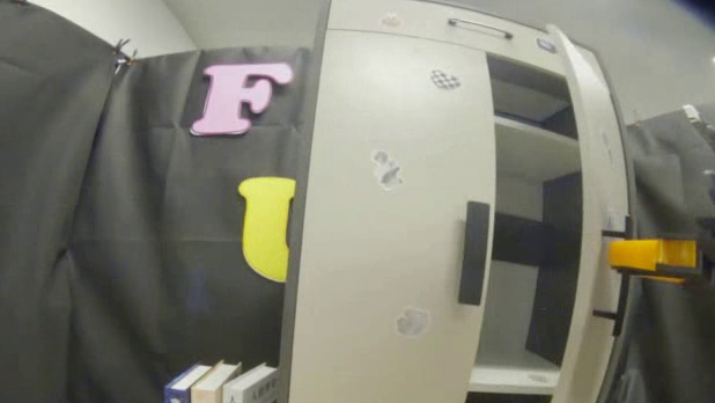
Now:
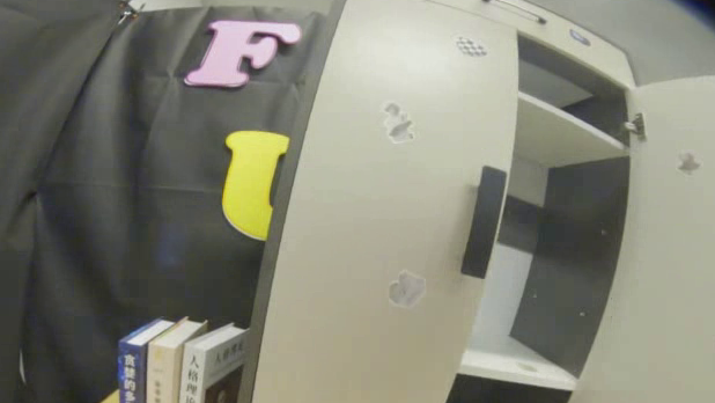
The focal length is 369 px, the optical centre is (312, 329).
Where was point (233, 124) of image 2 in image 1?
[242, 171]
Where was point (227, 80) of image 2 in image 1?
[230, 127]
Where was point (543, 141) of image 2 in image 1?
[530, 158]
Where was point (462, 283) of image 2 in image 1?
[461, 311]
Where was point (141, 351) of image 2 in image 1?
[185, 395]
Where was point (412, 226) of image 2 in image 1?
[410, 264]
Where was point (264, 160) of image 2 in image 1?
[276, 205]
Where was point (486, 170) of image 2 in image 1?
[471, 205]
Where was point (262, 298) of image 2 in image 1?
[287, 337]
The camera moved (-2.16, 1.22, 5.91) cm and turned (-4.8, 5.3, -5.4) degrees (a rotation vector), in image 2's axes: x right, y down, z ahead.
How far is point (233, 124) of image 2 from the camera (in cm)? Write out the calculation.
In image 1: (242, 171)
Lens distortion: too large to triangulate
Depth: about 76.0 cm
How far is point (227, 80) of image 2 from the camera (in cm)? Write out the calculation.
In image 1: (230, 127)
Lens distortion: too large to triangulate
Depth: about 73.9 cm
